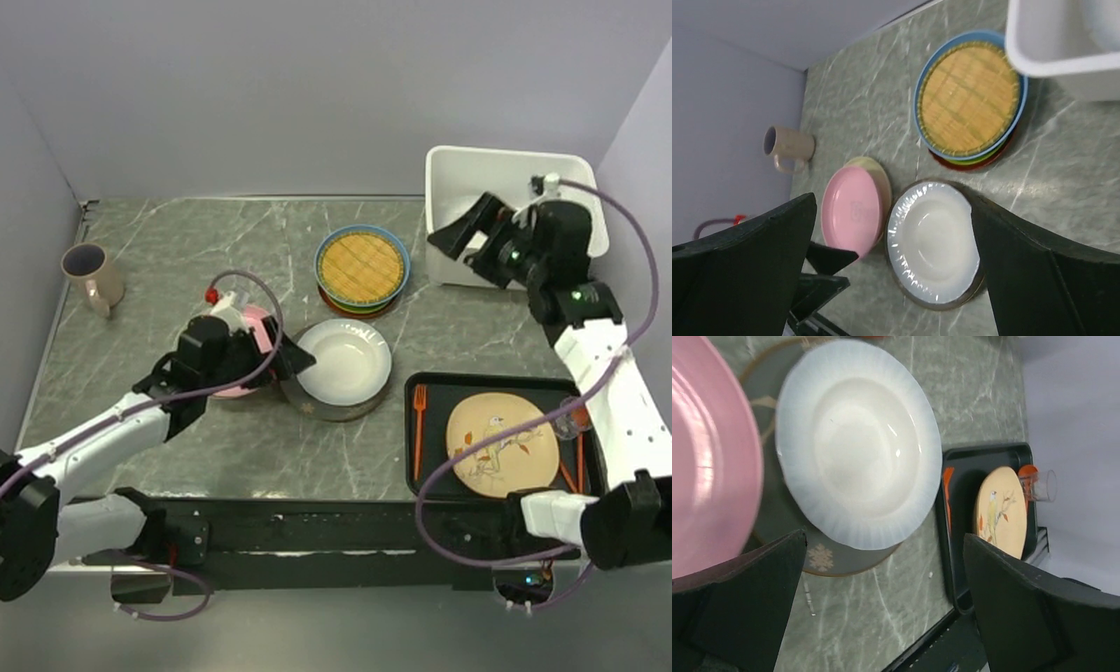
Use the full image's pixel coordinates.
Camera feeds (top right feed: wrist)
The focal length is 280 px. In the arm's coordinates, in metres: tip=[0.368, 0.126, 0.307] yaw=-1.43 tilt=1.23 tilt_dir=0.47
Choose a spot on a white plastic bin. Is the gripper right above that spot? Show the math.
White plastic bin: at (1064, 35)
Going straight down, the gripper lands at: (1051, 217)
Error right in the image: about 0.056 m
Error up in the image: about 0.203 m
Image right, in the arm's axes = (cos(yaw), sin(yaw)) = (cos(-1.43), sin(-1.43)) = (0.140, -0.990)
Image up, in the arm's axes = (-sin(yaw), cos(yaw)) = (0.990, 0.140)
Move = error right * image right + error up * image up = 0.056 * (0.140, -0.990) + 0.203 * (0.990, 0.140) = (0.209, -0.027) m
Goal = tip + move = (0.368, 0.126) + (0.209, -0.027) = (0.577, 0.099) m
Length of the move = sqrt(0.209^2 + (-0.027)^2) = 0.211 m
Lined up (within 0.02 m)? 0.211 >= 0.02, so no
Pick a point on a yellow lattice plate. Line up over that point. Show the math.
Yellow lattice plate: at (969, 95)
Going straight down, the gripper lands at: (1051, 217)
Error right in the image: about -0.088 m
Error up in the image: about 0.191 m
Image right, in the arm's axes = (cos(yaw), sin(yaw)) = (cos(-1.43), sin(-1.43)) = (0.140, -0.990)
Image up, in the arm's axes = (-sin(yaw), cos(yaw)) = (0.990, 0.140)
Move = error right * image right + error up * image up = -0.088 * (0.140, -0.990) + 0.191 * (0.990, 0.140) = (0.177, 0.114) m
Goal = tip + move = (0.368, 0.126) + (0.177, 0.114) = (0.545, 0.240) m
Length of the move = sqrt(0.177^2 + 0.114^2) = 0.211 m
Already lined up (within 0.02 m)? 0.211 >= 0.02, so no
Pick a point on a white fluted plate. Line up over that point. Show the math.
White fluted plate: at (932, 241)
Going straight down, the gripper lands at: (1051, 217)
Error right in the image: about -0.182 m
Error up in the image: about -0.036 m
Image right, in the arm's axes = (cos(yaw), sin(yaw)) = (cos(-1.43), sin(-1.43)) = (0.140, -0.990)
Image up, in the arm's axes = (-sin(yaw), cos(yaw)) = (0.990, 0.140)
Move = error right * image right + error up * image up = -0.182 * (0.140, -0.990) + (-0.036) * (0.990, 0.140) = (-0.061, 0.175) m
Goal = tip + move = (0.368, 0.126) + (-0.061, 0.175) = (0.307, 0.301) m
Length of the move = sqrt((-0.061)^2 + 0.175^2) = 0.185 m
Already lined up (within 0.02 m)? 0.185 >= 0.02, so no
